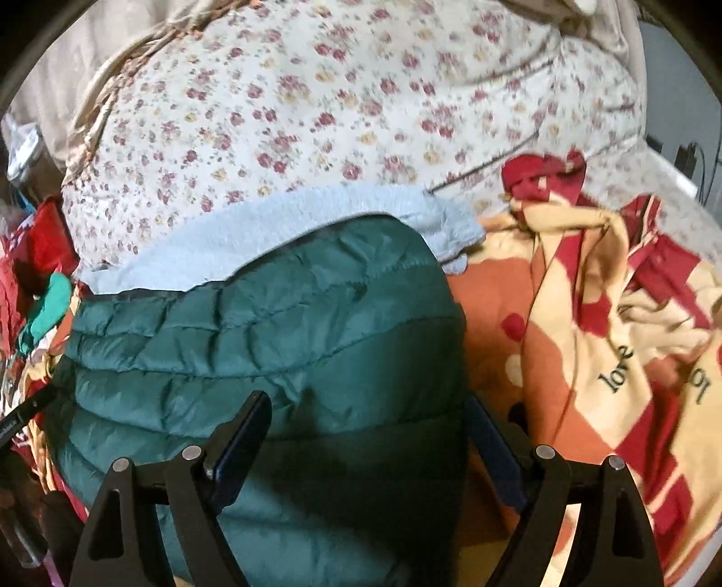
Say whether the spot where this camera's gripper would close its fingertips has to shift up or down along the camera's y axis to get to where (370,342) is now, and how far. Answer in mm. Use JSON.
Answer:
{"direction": "up", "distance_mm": 25}

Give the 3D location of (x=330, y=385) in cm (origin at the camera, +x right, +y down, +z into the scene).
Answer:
(-1.6, 3.3, 13.8)

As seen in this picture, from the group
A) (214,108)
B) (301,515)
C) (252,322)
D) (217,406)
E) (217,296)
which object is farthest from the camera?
(214,108)

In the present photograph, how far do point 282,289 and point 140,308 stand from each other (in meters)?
0.165

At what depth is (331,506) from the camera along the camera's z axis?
0.331 feet

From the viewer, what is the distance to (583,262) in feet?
0.750

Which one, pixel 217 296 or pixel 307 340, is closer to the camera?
pixel 307 340

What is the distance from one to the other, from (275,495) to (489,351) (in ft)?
0.679

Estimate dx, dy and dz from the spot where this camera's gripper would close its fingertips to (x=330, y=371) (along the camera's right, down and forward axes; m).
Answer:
(-0.019, -0.009, 0.014)

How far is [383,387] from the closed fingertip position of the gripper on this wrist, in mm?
10

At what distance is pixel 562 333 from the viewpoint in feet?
0.689

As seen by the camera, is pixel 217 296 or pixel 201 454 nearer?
pixel 201 454

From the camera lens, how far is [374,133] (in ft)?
1.154

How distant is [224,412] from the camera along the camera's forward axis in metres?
0.138

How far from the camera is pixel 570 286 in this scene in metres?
0.235

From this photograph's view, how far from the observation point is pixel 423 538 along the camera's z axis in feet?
0.287

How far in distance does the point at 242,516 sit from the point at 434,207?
351mm

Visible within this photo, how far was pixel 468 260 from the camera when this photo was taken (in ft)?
1.091

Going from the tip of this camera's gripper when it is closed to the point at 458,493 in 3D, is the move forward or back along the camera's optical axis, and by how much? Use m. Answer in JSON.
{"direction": "back", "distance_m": 0.029}

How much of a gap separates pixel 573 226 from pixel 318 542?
1.268 ft

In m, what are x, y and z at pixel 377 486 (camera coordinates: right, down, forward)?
(0.006, 0.071, 0.103)

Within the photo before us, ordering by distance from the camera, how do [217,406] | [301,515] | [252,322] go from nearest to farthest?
1. [301,515]
2. [217,406]
3. [252,322]

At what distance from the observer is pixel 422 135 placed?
0.343m

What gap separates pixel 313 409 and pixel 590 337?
26.8 cm

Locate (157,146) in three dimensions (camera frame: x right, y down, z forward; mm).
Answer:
(-418, -351, 364)

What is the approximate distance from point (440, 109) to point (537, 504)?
0.478 m

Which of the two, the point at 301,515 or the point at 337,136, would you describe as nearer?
the point at 301,515
